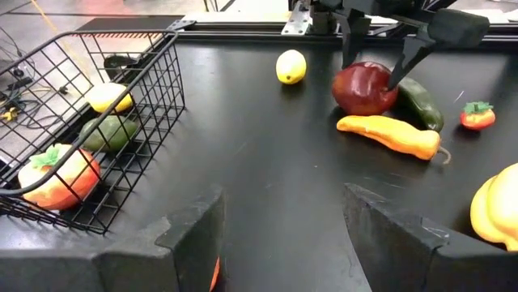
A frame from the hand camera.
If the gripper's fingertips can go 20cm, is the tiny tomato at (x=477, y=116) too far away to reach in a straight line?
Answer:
yes
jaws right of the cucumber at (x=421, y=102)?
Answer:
no
